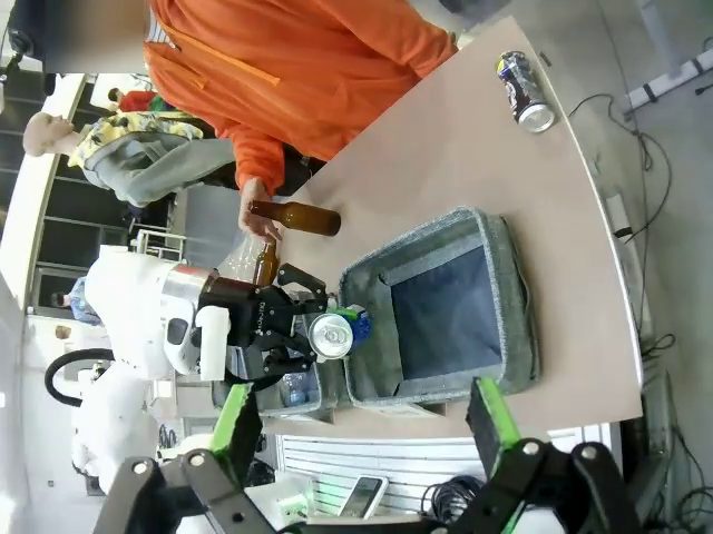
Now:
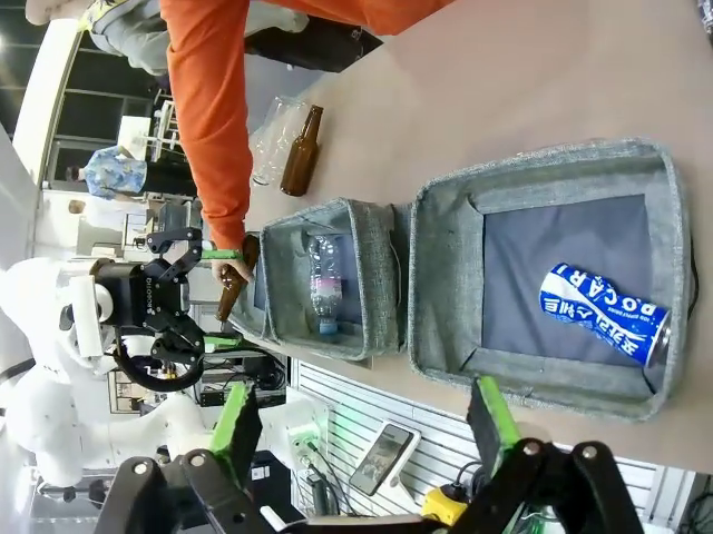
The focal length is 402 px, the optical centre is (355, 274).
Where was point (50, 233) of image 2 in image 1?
[37, 357]
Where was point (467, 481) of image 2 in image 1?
[429, 508]
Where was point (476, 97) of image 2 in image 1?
[379, 204]
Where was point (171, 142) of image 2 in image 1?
hidden
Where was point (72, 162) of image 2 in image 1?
[56, 289]
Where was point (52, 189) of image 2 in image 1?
[37, 315]
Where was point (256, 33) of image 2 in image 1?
[220, 168]
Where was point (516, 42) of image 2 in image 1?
[401, 158]
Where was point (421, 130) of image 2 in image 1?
[347, 235]
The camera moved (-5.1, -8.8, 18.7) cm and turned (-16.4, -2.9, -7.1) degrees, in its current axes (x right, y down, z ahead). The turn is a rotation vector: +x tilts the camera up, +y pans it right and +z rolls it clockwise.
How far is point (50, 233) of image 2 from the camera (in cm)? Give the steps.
Same point in image 1: (37, 357)
Lens distortion: too large to triangulate
Depth by eye ≈ 443.0 cm
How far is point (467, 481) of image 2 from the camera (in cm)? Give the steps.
Same point in image 1: (429, 508)
Lens distortion: too large to triangulate
Depth by eye ≈ 62.3 cm
